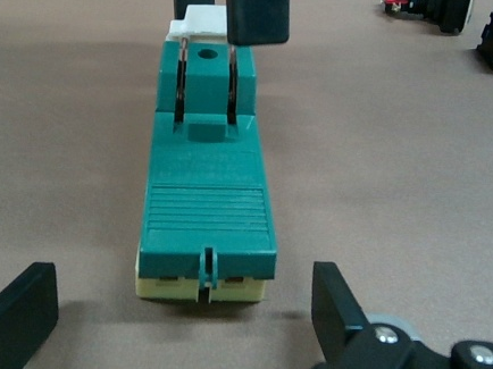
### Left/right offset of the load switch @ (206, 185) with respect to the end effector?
right: 0.8 centimetres

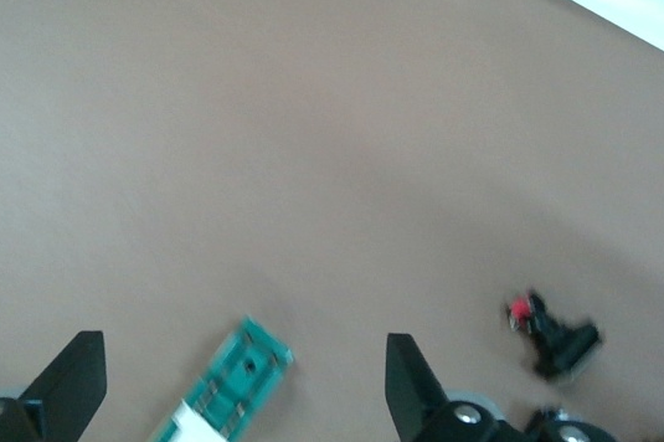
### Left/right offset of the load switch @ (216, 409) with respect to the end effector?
left: 2.7 centimetres

